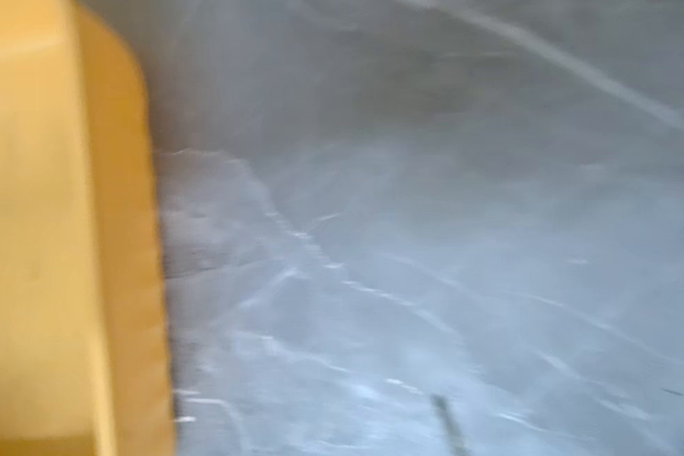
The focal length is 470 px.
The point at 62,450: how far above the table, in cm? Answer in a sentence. It's 0.0 cm up.
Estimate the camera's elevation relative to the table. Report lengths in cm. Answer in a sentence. It's 20.2 cm up.
